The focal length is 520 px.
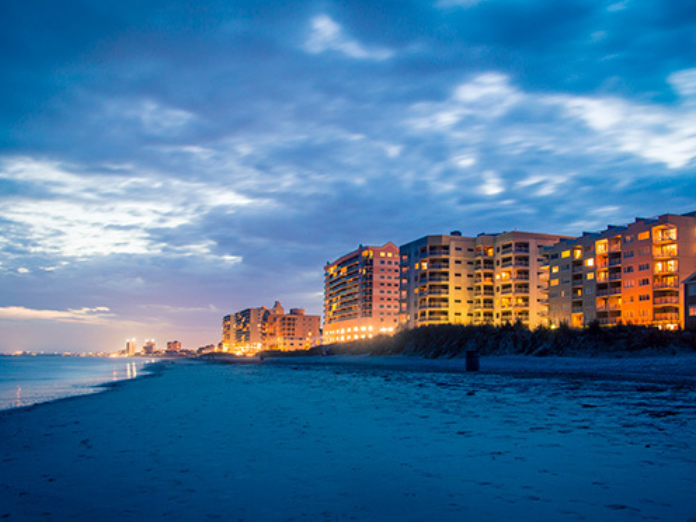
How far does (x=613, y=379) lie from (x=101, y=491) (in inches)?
824

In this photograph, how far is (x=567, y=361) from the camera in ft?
108

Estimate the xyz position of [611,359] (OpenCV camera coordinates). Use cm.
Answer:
(1717, 647, 3285)

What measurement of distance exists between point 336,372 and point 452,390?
1852cm

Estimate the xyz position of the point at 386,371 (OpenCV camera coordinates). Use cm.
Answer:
(258, 724, 3393)

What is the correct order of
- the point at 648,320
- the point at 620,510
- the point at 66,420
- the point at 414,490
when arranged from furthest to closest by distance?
1. the point at 648,320
2. the point at 66,420
3. the point at 414,490
4. the point at 620,510

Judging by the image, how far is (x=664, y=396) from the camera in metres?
13.9

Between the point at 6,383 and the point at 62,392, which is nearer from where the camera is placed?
the point at 62,392

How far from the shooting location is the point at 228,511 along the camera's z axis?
5.02 meters

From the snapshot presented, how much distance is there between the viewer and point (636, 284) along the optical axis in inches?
3037

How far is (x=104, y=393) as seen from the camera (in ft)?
75.3

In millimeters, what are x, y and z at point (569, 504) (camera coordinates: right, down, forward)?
(2083, 2294, 4767)

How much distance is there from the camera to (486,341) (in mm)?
46931

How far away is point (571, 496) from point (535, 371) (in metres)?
25.8

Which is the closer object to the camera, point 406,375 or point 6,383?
point 406,375

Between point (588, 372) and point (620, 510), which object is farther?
point (588, 372)

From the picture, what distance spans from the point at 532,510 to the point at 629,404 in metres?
9.33

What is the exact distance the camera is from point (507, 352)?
43.6 m

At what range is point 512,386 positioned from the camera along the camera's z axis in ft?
60.4

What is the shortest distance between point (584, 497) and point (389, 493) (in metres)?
1.96

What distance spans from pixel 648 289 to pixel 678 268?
510 cm

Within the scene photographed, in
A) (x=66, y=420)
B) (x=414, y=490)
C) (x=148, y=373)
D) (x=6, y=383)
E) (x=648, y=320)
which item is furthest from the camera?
(x=648, y=320)

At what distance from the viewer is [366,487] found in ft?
18.9
